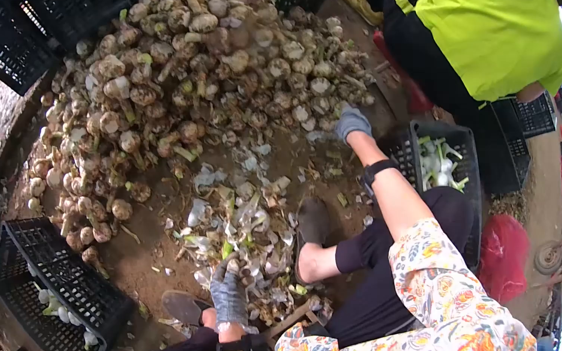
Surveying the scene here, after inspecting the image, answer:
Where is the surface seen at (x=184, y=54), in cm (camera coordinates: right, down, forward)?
(-19.1, -24.9, 38.9)

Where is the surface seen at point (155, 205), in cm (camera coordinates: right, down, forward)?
(-33.9, 7.8, 55.3)

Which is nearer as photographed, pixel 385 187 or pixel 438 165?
pixel 385 187

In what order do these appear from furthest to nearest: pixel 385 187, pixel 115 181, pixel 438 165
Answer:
pixel 438 165 → pixel 115 181 → pixel 385 187

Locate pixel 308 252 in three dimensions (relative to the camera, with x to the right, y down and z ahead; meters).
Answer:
(0.071, 0.192, 0.555)

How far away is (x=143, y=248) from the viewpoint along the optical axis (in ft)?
1.767

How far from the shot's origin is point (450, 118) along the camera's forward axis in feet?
2.535

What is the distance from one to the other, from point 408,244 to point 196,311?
0.523 m

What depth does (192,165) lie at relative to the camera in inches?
22.85

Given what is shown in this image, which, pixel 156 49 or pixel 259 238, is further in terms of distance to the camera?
pixel 259 238

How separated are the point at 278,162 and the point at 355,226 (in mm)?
307

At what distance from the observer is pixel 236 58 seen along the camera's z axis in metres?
0.449

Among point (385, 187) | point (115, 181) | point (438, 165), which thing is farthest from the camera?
point (438, 165)

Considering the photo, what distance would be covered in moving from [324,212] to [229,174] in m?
0.282

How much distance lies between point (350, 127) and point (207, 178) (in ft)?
1.254

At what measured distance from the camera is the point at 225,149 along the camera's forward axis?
620mm

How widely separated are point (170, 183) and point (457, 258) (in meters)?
0.647

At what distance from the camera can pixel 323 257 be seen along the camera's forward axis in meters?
0.520

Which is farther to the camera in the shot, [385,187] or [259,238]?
[259,238]

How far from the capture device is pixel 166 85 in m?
0.468

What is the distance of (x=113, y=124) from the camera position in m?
0.384

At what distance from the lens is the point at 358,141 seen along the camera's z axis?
17.31 inches

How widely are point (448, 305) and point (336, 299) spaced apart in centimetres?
53.4
